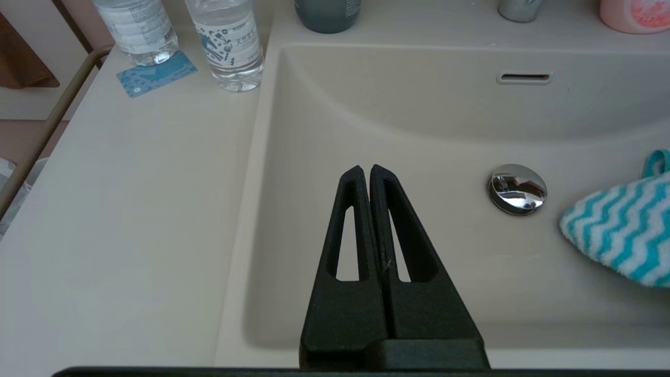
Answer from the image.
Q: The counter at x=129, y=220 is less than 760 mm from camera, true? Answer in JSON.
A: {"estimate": true}
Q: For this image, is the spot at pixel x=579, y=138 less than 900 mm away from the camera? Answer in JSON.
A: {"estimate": true}
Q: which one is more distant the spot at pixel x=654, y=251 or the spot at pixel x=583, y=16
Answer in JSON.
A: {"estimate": "spot at pixel x=583, y=16"}
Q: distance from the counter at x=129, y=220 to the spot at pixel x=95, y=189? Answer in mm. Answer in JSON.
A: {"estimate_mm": 57}
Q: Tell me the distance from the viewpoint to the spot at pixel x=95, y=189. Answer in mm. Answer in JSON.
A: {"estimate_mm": 344}
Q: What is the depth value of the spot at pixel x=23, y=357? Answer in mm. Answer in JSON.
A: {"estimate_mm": 259}
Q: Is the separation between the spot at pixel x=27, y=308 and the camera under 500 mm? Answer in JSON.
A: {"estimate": true}
